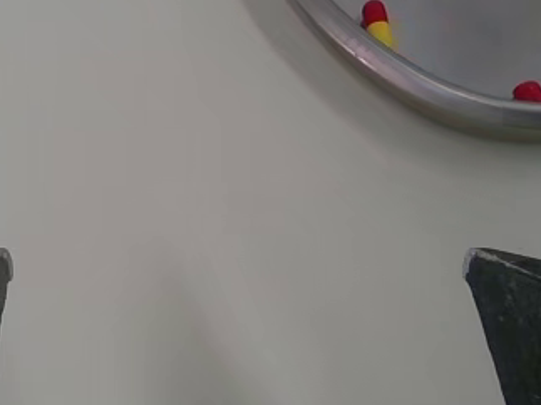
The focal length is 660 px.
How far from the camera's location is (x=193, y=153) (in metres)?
0.202

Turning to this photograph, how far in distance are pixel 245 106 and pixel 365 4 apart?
5.4 centimetres

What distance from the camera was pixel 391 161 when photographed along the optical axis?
0.655 feet

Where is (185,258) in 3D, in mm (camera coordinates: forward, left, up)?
(187, 24, -16)

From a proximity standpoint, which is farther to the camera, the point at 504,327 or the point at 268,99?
the point at 268,99

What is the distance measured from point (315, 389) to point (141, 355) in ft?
0.154

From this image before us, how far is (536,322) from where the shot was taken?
8.8cm

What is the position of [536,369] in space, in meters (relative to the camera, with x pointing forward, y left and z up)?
(0.088, -0.034, -0.021)

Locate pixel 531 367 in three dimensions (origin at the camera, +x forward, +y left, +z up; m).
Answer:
(0.089, -0.034, -0.021)

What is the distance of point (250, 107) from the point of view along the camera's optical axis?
0.210 meters

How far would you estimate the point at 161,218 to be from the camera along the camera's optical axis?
0.192 m

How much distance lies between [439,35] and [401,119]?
36 millimetres

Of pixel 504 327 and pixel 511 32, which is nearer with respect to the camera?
pixel 504 327

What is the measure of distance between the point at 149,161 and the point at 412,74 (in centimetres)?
8.0

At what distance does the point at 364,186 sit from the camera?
0.196 m

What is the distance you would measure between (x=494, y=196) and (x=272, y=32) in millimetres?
89

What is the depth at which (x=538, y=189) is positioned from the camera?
0.640ft

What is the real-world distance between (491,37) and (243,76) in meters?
0.079

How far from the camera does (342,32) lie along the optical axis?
0.194 meters

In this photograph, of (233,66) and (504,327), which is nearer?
(504,327)

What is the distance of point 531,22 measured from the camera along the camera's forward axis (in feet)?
0.717
